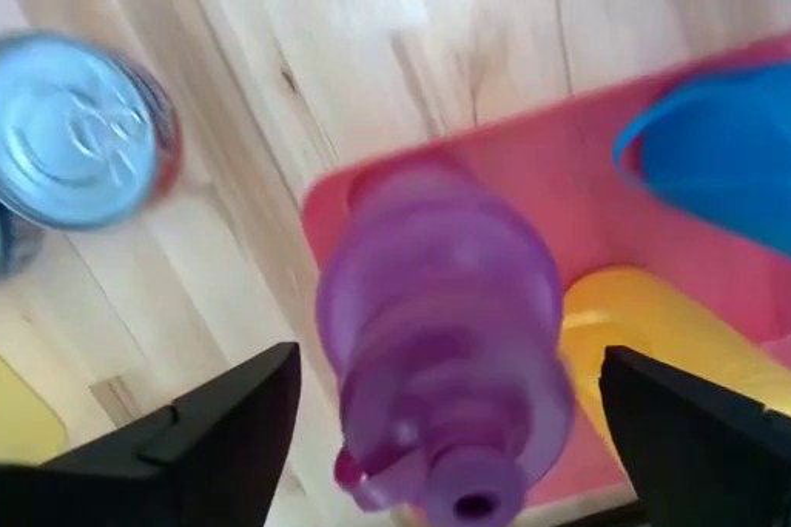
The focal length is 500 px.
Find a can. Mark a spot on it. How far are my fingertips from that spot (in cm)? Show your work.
Where the fingertips would meet: at (451, 365), depth ≈ 10.9 cm
Can: at (68, 122), depth ≈ 22.0 cm
Forward = object depth - fingertip depth = 22.0 - 10.9 = 11.1 cm
Right of the fingertips ≈ -15.9 cm
Down from the fingertips ≈ -8.8 cm
Total distance = √(forward² + right² + down²) = √(11.1² + (-15.9)² + (-8.8)²) = 21.3 cm
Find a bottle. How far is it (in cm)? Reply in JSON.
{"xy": [438, 298], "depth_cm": 11.0}
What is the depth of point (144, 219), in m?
0.266
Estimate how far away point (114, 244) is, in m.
0.270
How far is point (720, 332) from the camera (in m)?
0.199
